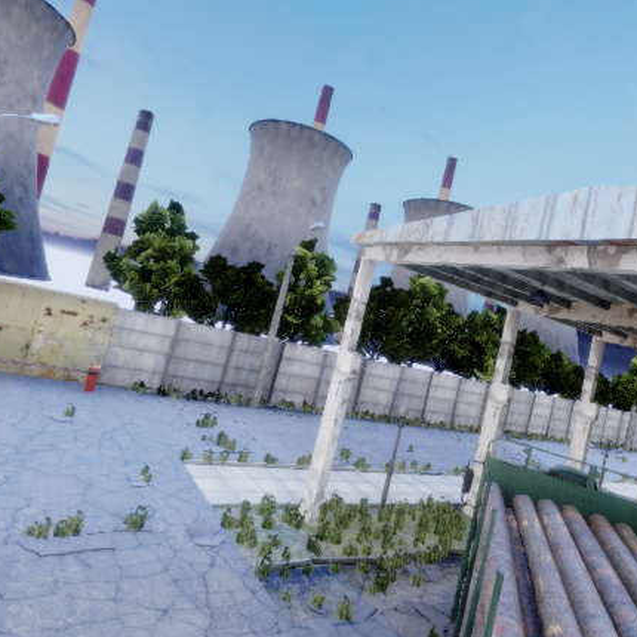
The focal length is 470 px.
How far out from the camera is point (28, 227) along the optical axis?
80.4 metres

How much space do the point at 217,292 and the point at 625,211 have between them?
23.3 m

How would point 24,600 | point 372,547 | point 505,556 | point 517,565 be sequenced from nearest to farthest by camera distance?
1. point 505,556
2. point 517,565
3. point 24,600
4. point 372,547

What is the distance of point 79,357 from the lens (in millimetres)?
22568

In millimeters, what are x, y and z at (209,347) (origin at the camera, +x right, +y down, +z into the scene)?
(-5674, 1447, 25394)

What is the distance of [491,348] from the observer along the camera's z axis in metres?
39.5

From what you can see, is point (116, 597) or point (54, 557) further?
point (54, 557)

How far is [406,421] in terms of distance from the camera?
3134cm

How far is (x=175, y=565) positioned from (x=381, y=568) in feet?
14.7

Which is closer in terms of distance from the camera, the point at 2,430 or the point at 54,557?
the point at 54,557

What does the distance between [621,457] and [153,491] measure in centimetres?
4323

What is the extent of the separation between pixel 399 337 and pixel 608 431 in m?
27.7

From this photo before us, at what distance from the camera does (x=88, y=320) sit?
73.9 feet

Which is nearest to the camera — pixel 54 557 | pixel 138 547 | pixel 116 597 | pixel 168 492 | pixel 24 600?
pixel 24 600

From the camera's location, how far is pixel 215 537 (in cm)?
1178

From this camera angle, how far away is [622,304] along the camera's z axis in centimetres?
1408

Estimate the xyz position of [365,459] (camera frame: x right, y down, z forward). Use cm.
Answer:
(199, 582, 2012)

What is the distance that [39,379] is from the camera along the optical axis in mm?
21539

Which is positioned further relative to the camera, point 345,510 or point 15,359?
point 15,359

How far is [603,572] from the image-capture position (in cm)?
550

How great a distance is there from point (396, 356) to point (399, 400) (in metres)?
3.12

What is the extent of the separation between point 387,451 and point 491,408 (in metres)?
7.81

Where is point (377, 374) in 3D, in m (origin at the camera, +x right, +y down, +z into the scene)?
(3.87, 3.54, 31.07)
